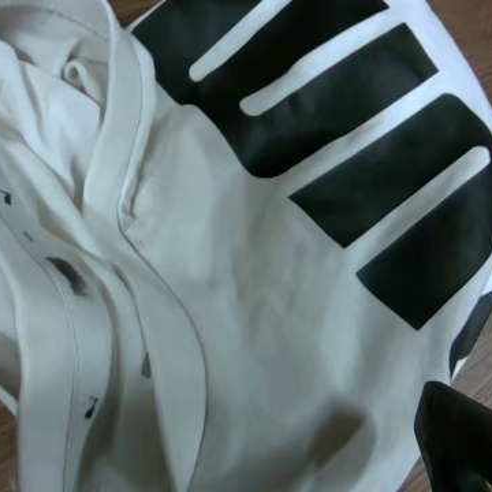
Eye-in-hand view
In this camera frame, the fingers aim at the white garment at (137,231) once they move up.
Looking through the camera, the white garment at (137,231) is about 13.1 cm away.
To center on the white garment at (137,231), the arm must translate left.
